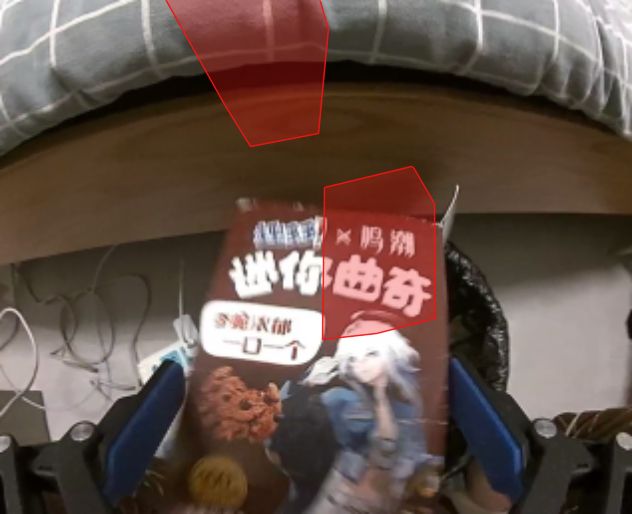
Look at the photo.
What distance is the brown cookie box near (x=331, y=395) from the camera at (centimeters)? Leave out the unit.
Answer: 9.6
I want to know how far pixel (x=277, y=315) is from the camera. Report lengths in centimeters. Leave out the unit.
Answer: 11.2
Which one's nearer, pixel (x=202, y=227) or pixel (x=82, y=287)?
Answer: pixel (x=202, y=227)
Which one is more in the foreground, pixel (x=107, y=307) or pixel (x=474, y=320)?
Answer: pixel (x=474, y=320)
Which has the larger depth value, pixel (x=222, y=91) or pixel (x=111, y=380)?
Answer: pixel (x=111, y=380)
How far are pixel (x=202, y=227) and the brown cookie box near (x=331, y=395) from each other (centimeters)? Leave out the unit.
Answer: 25.1
